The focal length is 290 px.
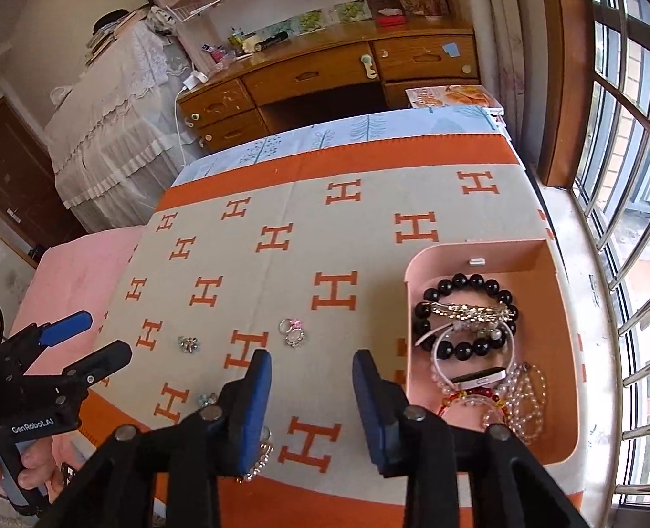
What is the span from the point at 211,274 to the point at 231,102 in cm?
95.0

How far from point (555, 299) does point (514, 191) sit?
0.550 feet

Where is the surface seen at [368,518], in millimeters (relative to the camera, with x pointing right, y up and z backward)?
(37, -194, -159)

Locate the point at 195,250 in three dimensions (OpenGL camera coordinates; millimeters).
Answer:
(-195, 23, -411)

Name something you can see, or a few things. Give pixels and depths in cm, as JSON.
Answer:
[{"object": "pink box", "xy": [549, 315], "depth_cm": 18.7}]

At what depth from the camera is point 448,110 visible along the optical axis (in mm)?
434

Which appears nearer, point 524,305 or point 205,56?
point 524,305

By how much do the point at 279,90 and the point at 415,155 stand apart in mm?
812

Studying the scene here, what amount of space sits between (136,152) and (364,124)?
1248 mm

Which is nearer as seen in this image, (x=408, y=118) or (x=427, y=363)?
(x=427, y=363)

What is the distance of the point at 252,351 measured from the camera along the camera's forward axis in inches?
11.07

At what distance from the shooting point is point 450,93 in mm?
662

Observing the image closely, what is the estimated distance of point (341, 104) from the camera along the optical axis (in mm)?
1007

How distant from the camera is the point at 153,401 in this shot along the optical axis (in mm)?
279

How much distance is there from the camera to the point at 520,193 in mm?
287

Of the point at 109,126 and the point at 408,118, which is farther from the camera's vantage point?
the point at 109,126

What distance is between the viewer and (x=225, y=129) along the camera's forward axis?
112.4 cm

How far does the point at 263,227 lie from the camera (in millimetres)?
386
